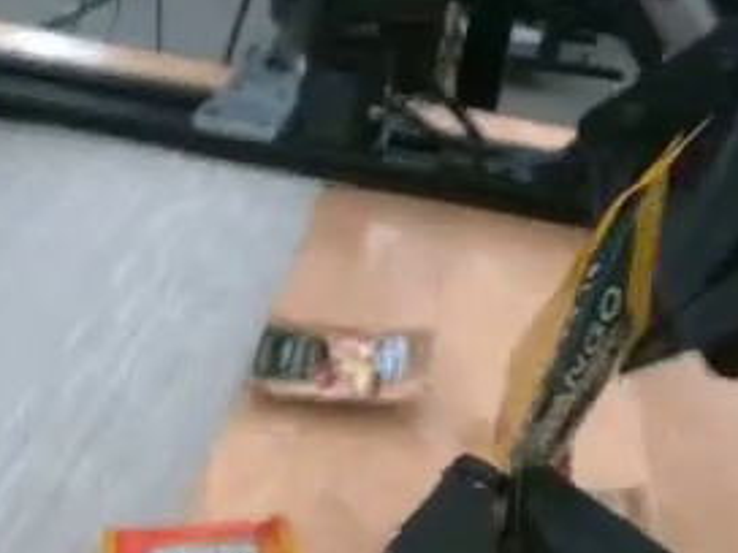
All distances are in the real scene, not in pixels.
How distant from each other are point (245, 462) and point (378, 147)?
27.2cm

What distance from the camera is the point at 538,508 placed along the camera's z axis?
0.088 m

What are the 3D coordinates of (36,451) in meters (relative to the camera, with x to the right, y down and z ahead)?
(-0.115, 0.061, 0.307)

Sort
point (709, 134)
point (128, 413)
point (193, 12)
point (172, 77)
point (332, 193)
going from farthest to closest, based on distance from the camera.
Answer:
point (193, 12) → point (172, 77) → point (332, 193) → point (128, 413) → point (709, 134)

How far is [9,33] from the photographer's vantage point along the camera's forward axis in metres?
0.639

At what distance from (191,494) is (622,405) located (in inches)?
7.45

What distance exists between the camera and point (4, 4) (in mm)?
3303

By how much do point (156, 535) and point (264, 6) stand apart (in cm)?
44.2

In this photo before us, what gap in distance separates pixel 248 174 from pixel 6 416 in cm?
24.1

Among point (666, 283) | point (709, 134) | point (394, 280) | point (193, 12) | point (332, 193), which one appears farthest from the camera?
point (193, 12)

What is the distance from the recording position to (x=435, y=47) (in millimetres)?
545

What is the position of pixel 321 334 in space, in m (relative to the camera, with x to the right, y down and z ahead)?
(-0.020, 0.026, 0.386)

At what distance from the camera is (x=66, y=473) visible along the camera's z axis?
300mm

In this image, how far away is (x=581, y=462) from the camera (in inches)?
13.35

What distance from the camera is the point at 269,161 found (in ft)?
1.747

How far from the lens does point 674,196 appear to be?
16.0 centimetres

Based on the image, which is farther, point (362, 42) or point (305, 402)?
point (362, 42)

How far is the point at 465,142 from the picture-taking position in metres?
0.550

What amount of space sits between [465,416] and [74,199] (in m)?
0.245

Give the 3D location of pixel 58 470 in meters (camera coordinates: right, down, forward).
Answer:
(-0.106, 0.066, 0.300)

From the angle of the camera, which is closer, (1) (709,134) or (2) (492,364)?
(1) (709,134)

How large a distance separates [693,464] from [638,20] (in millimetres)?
210

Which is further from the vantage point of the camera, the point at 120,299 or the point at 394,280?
the point at 394,280
